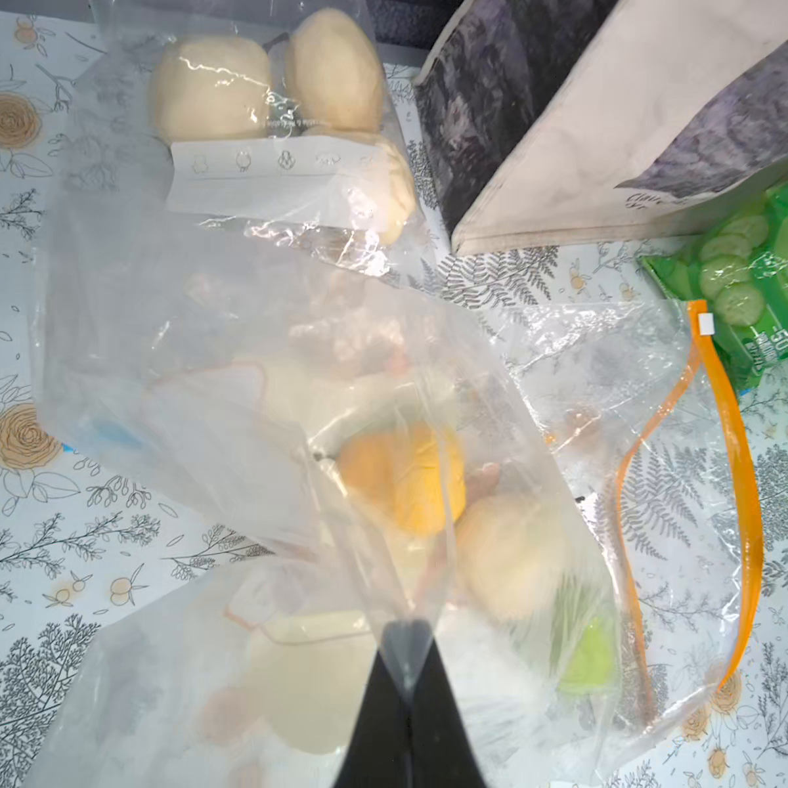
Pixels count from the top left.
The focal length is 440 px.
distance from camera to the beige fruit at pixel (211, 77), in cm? 28.3 cm
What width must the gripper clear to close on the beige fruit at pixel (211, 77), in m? 0.074 m
